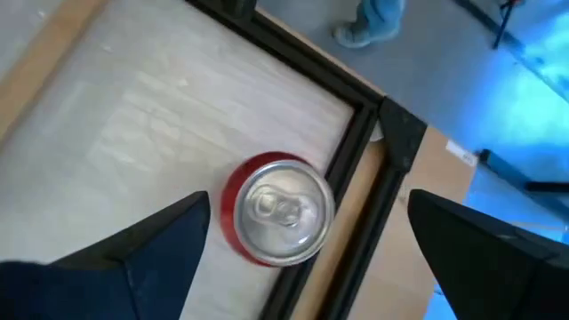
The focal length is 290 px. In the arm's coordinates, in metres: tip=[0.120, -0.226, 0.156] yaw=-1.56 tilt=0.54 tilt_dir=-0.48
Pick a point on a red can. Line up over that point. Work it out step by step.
Red can: pixel (277, 211)
Going straight down, the gripper lands at: (273, 202)
Error right in the image ≈ 0.002 m
Error up in the image ≈ -0.005 m
Image right, in the arm's axes = (cos(yaw), sin(yaw)) = (cos(-1.56), sin(-1.56)) = (0.011, -1.000)
Image up, in the arm's axes = (-sin(yaw), cos(yaw)) = (1.000, 0.011)
Move = error right * image right + error up * image up = 0.002 * (0.011, -1.000) + (-0.005) * (1.000, 0.011) = (-0.005, -0.002) m
New position = tip + move = (0.120, -0.226) + (-0.005, -0.002) = (0.115, -0.228) m
Length of the move = sqrt((-0.005)^2 + (-0.002)^2) = 0.005 m
Already lined up (within 0.02 m)? 0.005 < 0.02, so yes
